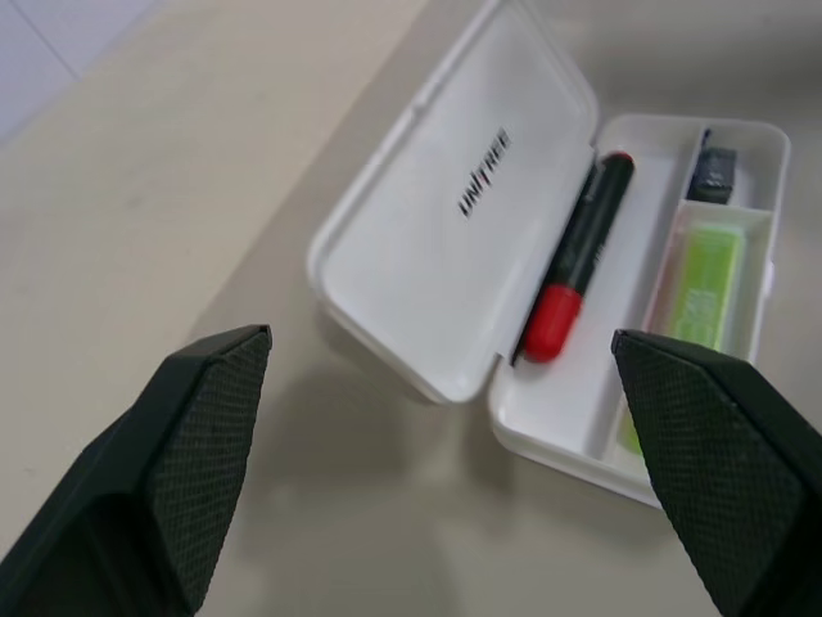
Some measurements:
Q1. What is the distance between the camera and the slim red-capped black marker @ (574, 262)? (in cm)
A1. 19.4 cm

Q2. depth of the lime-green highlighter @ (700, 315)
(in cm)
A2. 18.0 cm

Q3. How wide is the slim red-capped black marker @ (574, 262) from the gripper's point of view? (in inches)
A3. 0.6 in

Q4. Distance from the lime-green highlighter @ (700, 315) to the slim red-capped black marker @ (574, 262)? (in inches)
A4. 1.9 in

